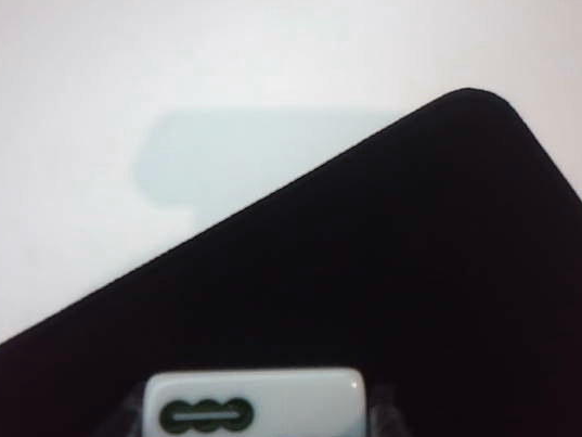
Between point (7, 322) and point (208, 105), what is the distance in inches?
2.91

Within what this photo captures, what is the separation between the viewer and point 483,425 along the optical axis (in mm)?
120

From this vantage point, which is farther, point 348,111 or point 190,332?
point 348,111

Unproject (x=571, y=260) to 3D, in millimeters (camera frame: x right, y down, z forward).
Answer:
(77, 12, 133)

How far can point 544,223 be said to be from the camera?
13.5cm

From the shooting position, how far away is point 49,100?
0.135 m

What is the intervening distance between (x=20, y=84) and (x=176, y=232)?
0.059 meters

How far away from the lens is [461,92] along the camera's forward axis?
0.144 meters

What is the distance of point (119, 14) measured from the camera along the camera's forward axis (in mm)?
144

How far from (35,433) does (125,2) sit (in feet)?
0.379

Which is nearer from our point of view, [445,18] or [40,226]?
[40,226]

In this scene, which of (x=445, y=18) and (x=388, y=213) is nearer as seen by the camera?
(x=388, y=213)

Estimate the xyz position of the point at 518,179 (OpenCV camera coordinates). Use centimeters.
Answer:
(6.4, -1.1, 13.8)

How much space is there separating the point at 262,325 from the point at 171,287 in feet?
0.080

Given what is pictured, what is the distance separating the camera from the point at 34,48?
139mm

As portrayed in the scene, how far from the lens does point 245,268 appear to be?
125mm

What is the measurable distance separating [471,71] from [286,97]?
57 mm

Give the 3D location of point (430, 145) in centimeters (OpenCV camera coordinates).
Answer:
(4.0, -2.1, 13.8)

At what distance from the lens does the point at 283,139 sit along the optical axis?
0.137 meters

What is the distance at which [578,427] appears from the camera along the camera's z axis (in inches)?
4.78

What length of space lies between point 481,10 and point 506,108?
1.40 inches
